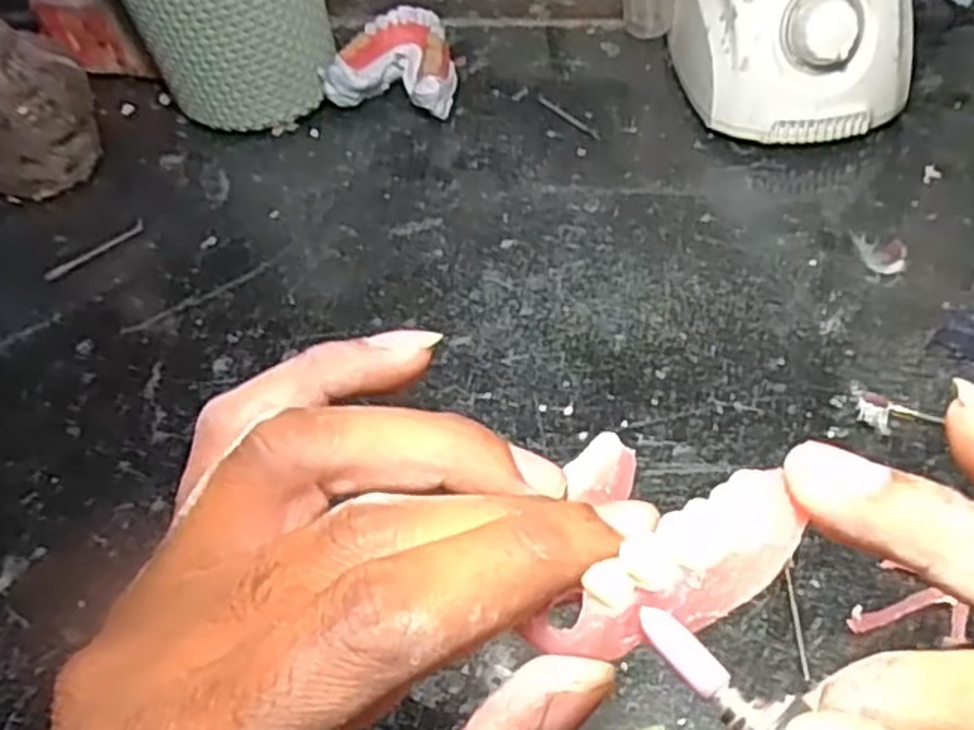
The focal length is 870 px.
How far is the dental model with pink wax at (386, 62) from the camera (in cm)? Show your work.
Opposite edges: (321, 75), (458, 75)
True size ≈ 7.1 cm
Apparent size = 458 − 321 = 137 px
Depth = focal length × true size / apparent size = 870 × 7.1 / 137 = 45.1 cm
